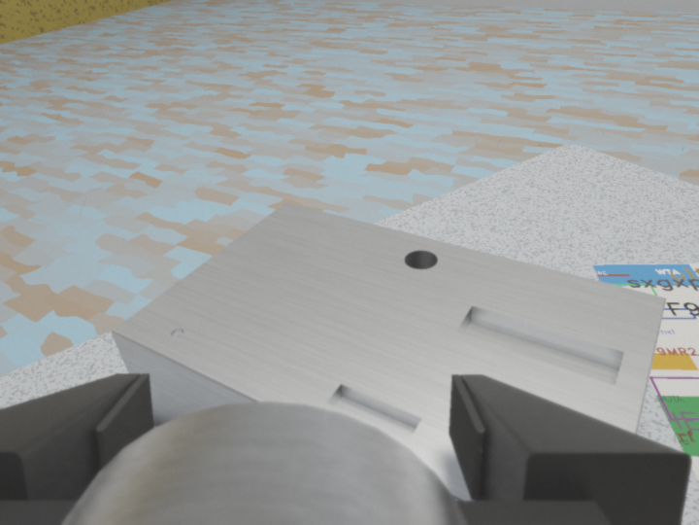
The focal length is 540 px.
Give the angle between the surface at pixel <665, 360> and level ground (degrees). 0 deg
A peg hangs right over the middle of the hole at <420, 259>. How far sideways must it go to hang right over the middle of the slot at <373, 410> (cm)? 7.5 centimetres
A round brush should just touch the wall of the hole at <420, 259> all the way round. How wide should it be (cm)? 1.3 centimetres
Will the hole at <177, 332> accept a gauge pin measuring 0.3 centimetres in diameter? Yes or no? yes
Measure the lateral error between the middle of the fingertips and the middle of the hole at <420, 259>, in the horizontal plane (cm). 9.3 centimetres
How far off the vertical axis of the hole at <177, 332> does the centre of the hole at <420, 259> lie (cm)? 9.3 centimetres
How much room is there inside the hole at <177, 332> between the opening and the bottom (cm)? 0.3 centimetres
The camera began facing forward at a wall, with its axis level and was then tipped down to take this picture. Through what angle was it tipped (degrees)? 35 deg
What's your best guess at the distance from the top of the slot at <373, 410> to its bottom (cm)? 0.5 centimetres
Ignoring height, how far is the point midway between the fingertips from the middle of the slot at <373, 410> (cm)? 2.1 centimetres
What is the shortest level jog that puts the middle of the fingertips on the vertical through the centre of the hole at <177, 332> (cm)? 7.0 centimetres
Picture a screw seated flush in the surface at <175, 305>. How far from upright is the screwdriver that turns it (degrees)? 0 deg
